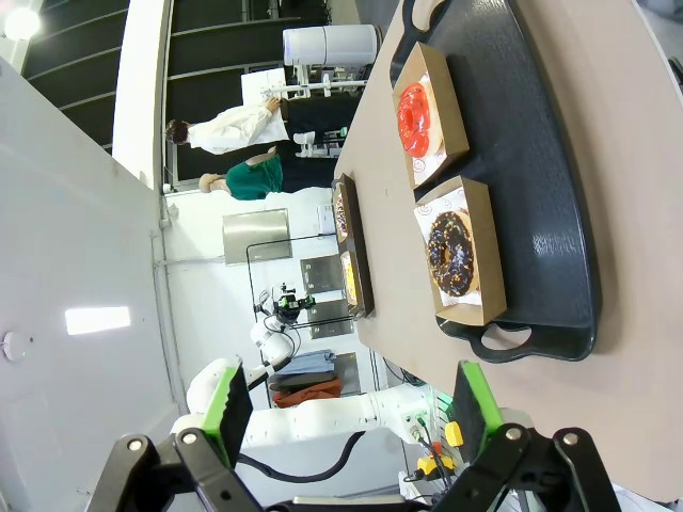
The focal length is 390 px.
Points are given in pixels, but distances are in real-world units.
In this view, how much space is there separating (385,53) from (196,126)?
2199 mm

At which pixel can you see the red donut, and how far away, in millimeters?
(413, 120), 428 millimeters

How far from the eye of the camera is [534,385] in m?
0.323

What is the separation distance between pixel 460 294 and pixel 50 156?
2826mm

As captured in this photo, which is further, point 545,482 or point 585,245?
point 585,245

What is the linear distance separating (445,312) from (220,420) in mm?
358

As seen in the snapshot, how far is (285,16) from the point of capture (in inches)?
169.79

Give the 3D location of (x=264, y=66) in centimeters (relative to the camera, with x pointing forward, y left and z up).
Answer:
(425.7, 101.3, 242.9)

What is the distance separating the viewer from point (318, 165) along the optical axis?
3068 mm

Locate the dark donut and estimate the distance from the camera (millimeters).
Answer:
[450, 253], 391 millimeters

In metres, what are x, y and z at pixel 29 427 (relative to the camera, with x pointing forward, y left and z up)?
(1.409, 1.670, -0.855)

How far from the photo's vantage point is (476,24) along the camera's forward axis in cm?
31.0

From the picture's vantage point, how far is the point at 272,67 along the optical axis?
4281 millimetres

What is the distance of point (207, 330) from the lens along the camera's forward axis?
411.5cm

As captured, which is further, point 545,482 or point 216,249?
point 216,249

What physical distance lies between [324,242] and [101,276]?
2.481m

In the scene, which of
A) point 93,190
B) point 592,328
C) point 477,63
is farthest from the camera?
point 93,190

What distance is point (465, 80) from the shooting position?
0.358m

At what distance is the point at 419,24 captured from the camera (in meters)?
0.412
